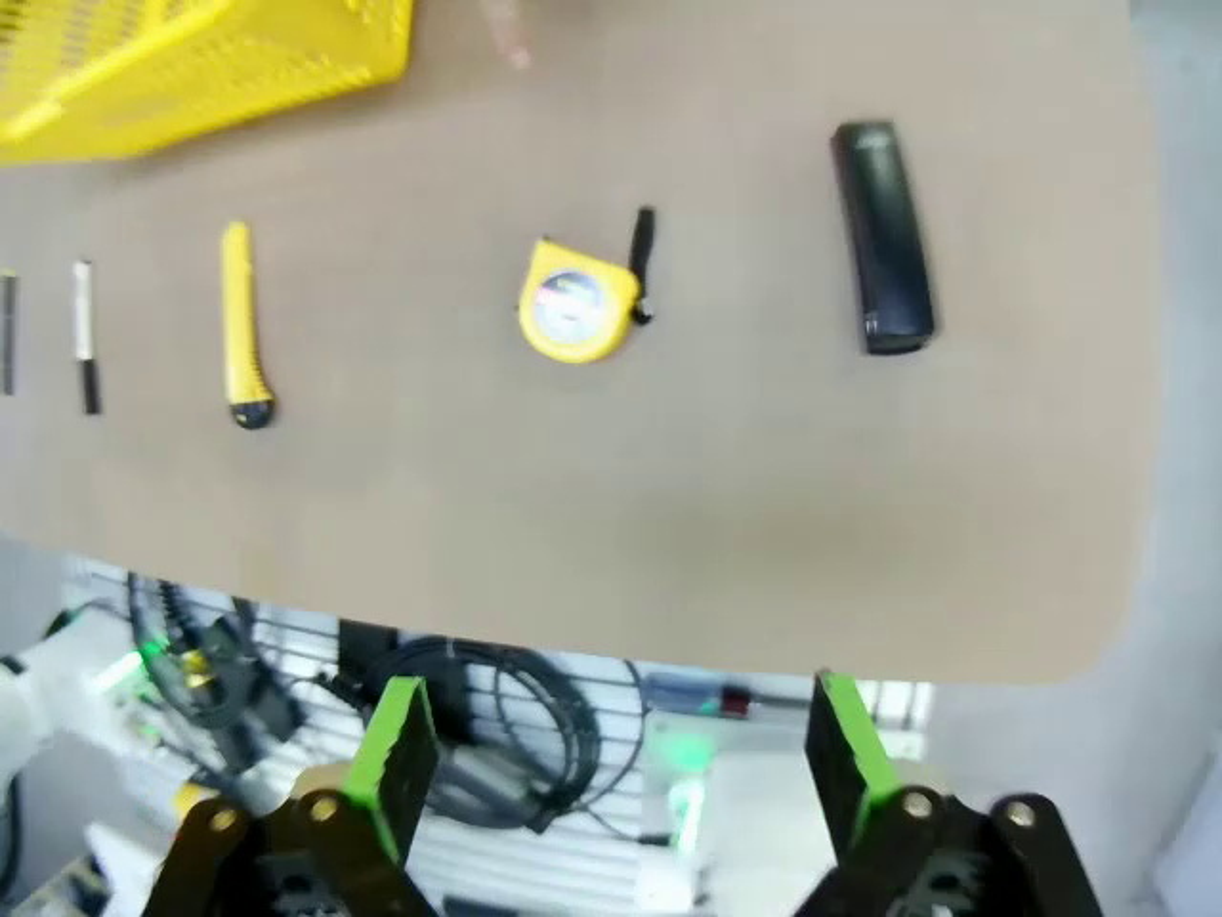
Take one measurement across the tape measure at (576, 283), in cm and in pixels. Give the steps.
Actual size ≈ 7.0 cm
Endpoints: (524, 282), (645, 285)
Apparent size = √((645 - 524)² + (285 - 282)²) = 121 px
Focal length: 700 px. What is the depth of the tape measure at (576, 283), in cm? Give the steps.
Distance from the camera = focal length · actual size / apparent size = 700 · 7.0 / 121 = 40.5 cm
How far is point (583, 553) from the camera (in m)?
0.429
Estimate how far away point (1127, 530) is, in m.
0.309
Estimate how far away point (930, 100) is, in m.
0.298
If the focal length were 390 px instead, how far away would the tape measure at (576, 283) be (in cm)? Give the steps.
Distance from the camera = focal length · actual size / apparent size = 390 · 7.0 / 121 = 22.6 cm
